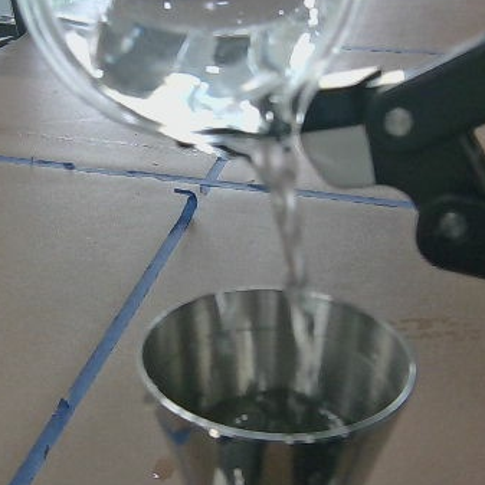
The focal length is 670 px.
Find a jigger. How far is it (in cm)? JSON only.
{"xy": [275, 409], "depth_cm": 15.0}
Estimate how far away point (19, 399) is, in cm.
37.7
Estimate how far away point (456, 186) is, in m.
0.12
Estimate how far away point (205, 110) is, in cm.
11.5
